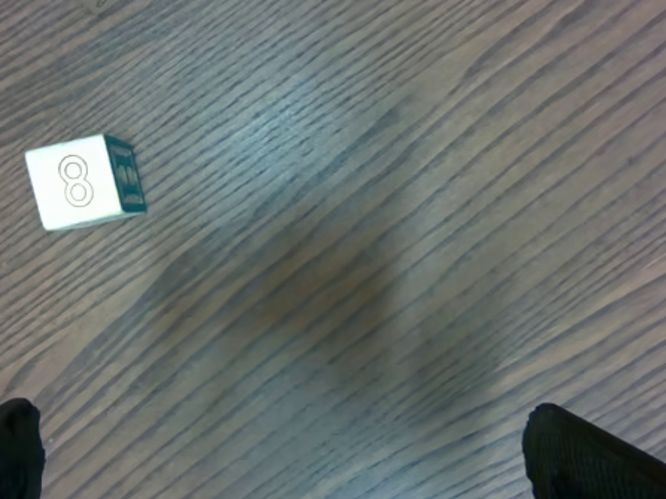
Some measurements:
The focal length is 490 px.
In this photo, does point (106, 298) lie less than 20 inches from the point the shot was taken from? Answer yes or no.
Answer:
yes
How far away from the viewer does point (328, 55) sit?
Answer:
Point (328, 55) sits 8.0 inches from the camera.
Camera-to-point (578, 146) range?
Answer:
From where the picture was taken, point (578, 146) is about 8.4 inches away.
Find out if point (636, 313) is farther than 4.5 inches from the camera
Answer yes or no.
Answer:
yes
how far away is point (209, 161) from the camera in this shot
Answer:
The estimated depth of point (209, 161) from the camera is 8.0 inches.
How far does point (636, 313) sit from point (106, 298)?
Answer:
The straight-line distance between point (106, 298) and point (636, 313) is 9.1 inches.
Please tell me the depth of point (212, 410) as seen from the camera.
Answer:
The range from the camera to point (212, 410) is 8.3 inches.
